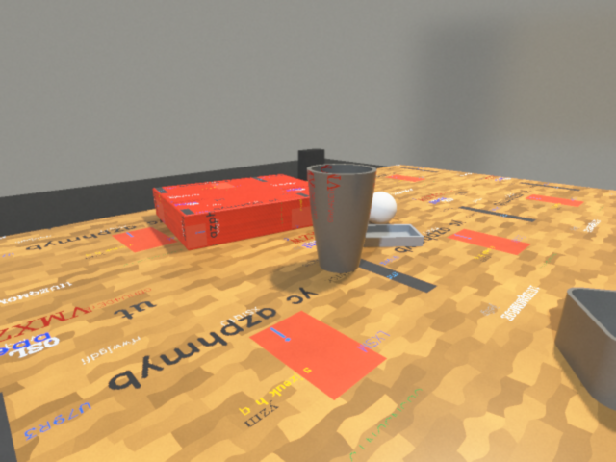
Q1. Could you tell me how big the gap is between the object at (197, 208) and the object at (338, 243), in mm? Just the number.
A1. 84

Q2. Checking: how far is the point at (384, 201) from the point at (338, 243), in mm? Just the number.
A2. 147

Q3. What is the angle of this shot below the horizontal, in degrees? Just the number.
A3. 19

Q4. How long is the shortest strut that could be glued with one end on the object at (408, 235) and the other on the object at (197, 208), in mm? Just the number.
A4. 47

